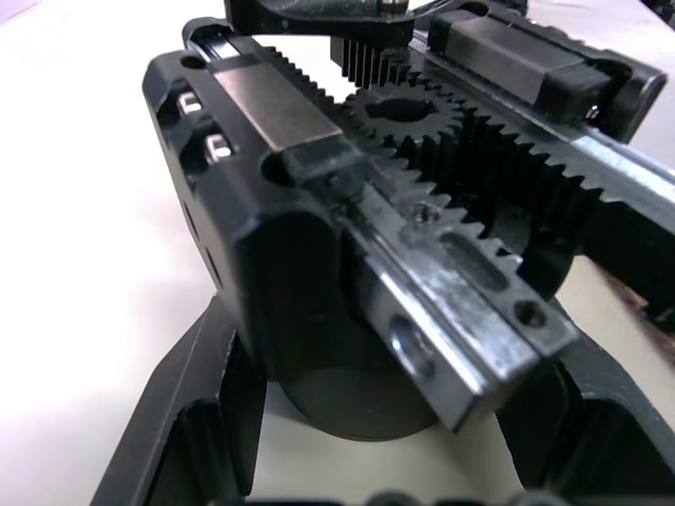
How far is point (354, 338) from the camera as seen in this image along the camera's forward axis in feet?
0.200

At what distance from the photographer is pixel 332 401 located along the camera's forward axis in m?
0.077

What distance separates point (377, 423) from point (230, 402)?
0.101 ft

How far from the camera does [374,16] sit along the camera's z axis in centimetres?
7.4

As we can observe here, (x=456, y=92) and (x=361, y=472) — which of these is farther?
(x=361, y=472)

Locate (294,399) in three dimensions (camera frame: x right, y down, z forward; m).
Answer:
(-0.008, 0.028, 0.080)

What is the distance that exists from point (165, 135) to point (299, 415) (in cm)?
6.2

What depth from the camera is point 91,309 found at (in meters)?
0.104

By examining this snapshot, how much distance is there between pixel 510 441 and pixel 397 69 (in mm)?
67

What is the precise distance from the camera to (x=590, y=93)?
5.5 cm

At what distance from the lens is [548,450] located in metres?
0.065

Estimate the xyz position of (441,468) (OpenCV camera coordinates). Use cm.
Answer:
(2.1, 4.4, 8.5)

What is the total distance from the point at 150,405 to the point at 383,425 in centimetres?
4.3

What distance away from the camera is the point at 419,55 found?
0.071 metres

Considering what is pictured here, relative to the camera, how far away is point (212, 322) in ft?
0.229

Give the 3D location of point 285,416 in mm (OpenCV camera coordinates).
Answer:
(-11, 35, 89)

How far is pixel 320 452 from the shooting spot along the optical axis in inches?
3.41

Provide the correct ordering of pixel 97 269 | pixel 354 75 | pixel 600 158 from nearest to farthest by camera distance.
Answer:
pixel 600 158 < pixel 354 75 < pixel 97 269

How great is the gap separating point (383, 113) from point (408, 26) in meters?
0.020

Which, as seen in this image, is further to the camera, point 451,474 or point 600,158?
point 451,474

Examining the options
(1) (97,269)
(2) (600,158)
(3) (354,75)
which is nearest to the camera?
(2) (600,158)

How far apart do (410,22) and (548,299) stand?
53mm

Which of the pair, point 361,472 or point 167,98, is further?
point 361,472
